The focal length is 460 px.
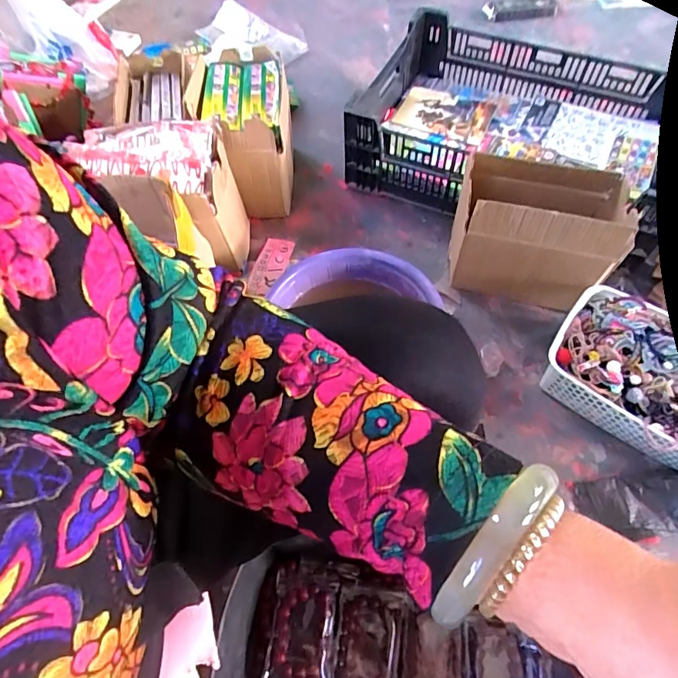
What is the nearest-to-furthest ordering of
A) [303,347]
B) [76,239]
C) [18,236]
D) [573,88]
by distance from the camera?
[18,236] < [76,239] < [303,347] < [573,88]

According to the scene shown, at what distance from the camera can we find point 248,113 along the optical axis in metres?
0.862

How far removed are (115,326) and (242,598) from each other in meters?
0.440

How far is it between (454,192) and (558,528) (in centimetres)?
82.6

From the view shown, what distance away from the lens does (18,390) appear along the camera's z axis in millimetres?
157

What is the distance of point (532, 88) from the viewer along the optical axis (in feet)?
3.324

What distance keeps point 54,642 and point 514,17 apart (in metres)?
1.639

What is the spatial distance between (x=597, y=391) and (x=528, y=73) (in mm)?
730

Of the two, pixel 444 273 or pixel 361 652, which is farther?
pixel 444 273

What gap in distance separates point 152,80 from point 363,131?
0.431 meters

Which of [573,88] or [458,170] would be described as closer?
[458,170]

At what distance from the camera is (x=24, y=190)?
15.5 centimetres

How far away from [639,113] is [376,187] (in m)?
0.579

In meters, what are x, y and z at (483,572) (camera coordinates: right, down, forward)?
(0.052, 0.083, 0.166)

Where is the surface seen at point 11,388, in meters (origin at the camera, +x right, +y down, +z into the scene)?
(-0.110, 0.017, 0.156)

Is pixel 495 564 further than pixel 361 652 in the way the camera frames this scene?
No

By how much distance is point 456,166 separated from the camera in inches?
33.86

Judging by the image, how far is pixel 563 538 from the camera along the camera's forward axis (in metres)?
0.163

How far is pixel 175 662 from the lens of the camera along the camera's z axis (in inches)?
15.14

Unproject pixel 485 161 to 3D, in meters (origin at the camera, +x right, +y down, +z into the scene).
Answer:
(0.228, -0.277, 0.724)

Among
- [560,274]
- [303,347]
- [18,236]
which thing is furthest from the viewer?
[560,274]

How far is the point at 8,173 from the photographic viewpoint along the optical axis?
15.1cm

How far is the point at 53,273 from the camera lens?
162 mm
